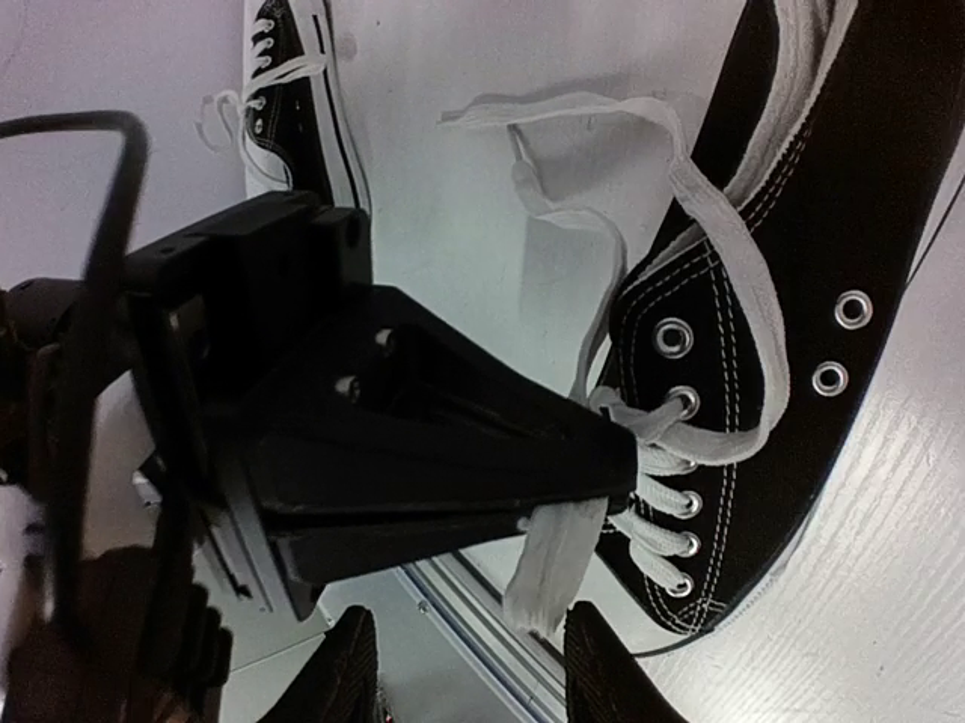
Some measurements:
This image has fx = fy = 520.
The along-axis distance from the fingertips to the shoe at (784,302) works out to 3.3 cm.
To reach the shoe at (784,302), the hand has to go right.
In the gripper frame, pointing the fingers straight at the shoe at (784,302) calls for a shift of 6.6 cm right and 5.5 cm up.
